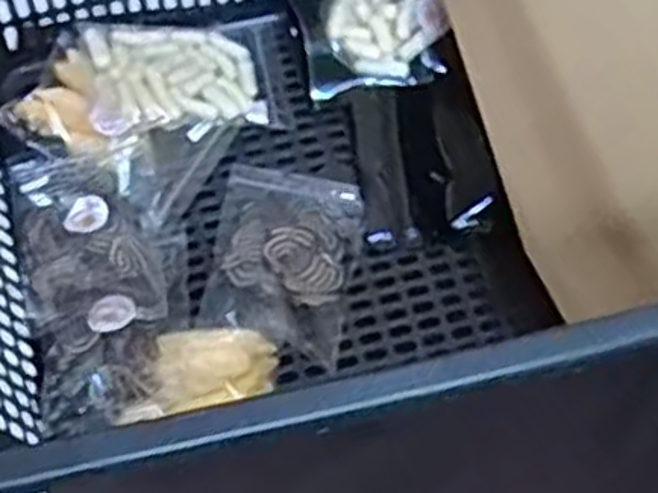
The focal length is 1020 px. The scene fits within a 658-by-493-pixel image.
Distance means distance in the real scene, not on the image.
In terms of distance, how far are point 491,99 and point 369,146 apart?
0.103 metres

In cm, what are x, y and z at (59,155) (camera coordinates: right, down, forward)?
(-18.5, -6.2, 69.8)

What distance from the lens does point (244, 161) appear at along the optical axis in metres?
0.719

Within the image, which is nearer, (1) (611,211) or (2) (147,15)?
(1) (611,211)

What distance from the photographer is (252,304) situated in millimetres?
653

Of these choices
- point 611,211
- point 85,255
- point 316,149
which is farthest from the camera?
point 316,149

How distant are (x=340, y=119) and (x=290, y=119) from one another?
0.036 meters

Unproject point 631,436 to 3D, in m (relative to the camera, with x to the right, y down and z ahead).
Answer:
(0.190, 0.119, 0.654)

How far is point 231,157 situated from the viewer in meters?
0.718

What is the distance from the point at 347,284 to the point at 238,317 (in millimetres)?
82

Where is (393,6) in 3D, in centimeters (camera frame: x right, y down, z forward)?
(4.8, -17.7, 74.9)

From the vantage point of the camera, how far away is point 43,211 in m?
0.685

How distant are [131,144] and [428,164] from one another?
0.210 m

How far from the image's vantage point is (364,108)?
0.730 m

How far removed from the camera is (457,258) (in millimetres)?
713

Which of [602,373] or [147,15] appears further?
[147,15]

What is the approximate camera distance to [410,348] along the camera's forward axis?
0.673 metres

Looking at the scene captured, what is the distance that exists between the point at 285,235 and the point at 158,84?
14.2cm

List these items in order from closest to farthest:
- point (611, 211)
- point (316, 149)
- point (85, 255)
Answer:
point (611, 211)
point (85, 255)
point (316, 149)

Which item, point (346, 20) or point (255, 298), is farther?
point (346, 20)

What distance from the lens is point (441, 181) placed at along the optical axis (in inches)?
28.70

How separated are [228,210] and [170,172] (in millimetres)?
48

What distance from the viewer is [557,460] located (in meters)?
0.646
